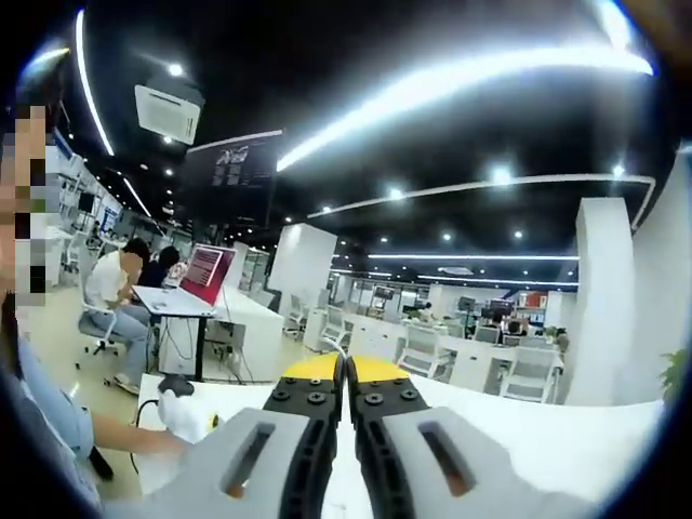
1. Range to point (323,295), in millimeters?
4280 millimeters
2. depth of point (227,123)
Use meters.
2.357 meters
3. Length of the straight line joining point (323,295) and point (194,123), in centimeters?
356.1 centimeters
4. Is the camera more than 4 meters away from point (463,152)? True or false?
false
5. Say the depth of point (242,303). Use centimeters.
235.8 centimeters
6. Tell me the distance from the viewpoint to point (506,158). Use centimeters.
184.1 centimeters
